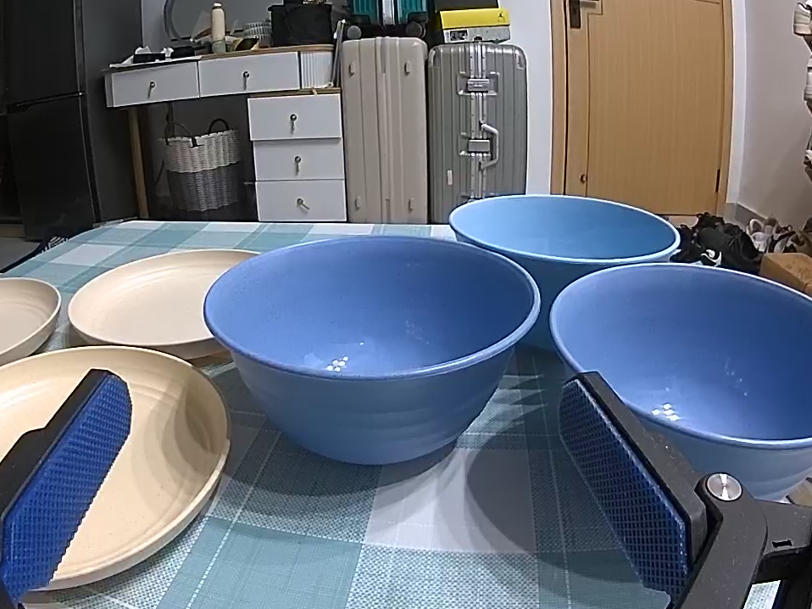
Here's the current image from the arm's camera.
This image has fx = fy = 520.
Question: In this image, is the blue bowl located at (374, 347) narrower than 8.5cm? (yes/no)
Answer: no

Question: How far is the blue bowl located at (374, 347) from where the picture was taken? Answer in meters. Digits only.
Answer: 0.362

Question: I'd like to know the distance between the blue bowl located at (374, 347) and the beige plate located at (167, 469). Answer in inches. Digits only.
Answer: 6.6

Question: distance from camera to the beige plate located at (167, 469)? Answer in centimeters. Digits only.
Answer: 26.1

